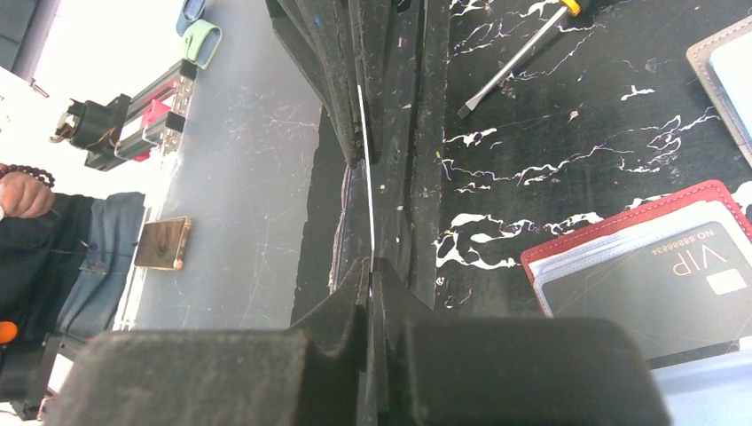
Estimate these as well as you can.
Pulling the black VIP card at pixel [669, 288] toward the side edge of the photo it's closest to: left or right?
Right.
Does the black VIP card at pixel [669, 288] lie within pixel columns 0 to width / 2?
No.
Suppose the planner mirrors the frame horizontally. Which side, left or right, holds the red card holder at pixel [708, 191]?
Left.
